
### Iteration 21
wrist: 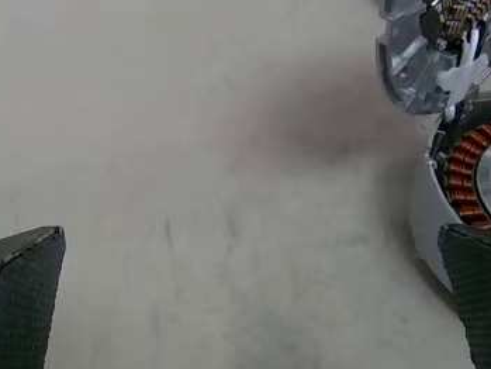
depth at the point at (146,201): 0.191 m

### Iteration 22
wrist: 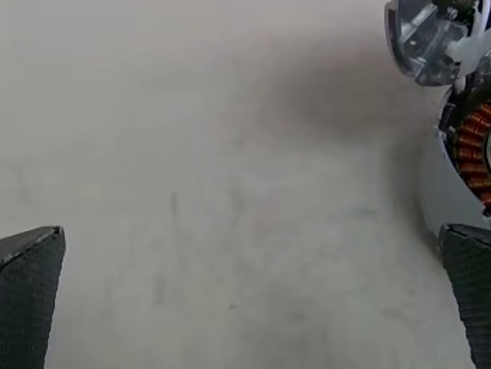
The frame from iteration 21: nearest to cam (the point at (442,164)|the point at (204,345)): The point at (204,345)
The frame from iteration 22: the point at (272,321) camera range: 0.158 m

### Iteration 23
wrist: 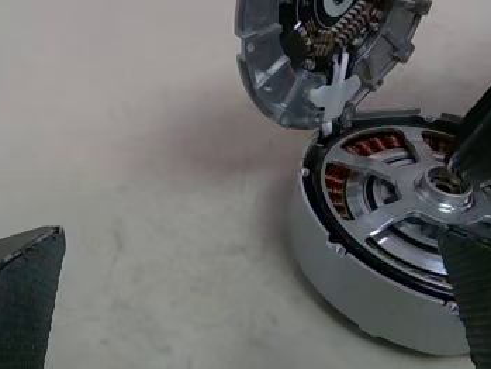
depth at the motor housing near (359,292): 0.160 m

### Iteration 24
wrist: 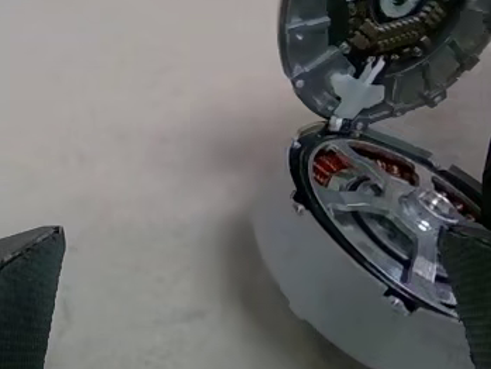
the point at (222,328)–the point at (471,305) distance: 0.092 m
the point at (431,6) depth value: 0.161 m

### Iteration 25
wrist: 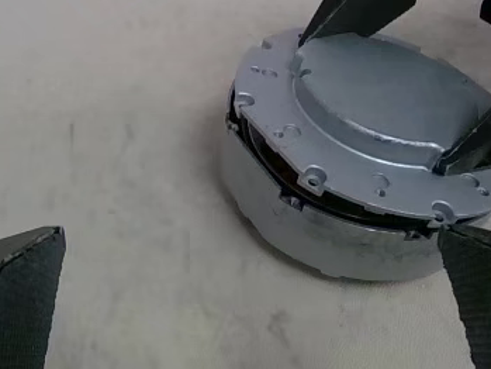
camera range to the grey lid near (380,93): 0.171 m
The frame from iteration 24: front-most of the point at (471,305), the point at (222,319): The point at (471,305)
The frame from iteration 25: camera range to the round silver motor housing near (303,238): 0.159 m

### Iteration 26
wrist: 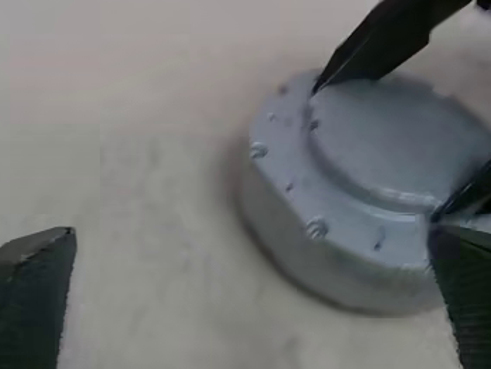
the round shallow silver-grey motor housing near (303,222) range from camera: 0.166 m
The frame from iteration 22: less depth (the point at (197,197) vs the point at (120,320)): The point at (120,320)
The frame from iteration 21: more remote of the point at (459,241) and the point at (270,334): The point at (270,334)
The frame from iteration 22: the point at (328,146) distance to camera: 0.205 m
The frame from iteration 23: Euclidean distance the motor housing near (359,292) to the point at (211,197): 0.072 m
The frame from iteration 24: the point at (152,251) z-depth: 0.192 m
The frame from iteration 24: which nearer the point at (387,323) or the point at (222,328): The point at (387,323)
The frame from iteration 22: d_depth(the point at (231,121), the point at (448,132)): 0.030 m
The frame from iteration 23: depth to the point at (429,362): 0.170 m
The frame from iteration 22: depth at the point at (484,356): 0.093 m
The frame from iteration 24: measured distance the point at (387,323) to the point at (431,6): 0.088 m
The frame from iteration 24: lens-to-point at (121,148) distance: 0.226 m
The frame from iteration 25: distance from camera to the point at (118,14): 0.240 m
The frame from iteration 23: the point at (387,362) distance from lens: 0.168 m
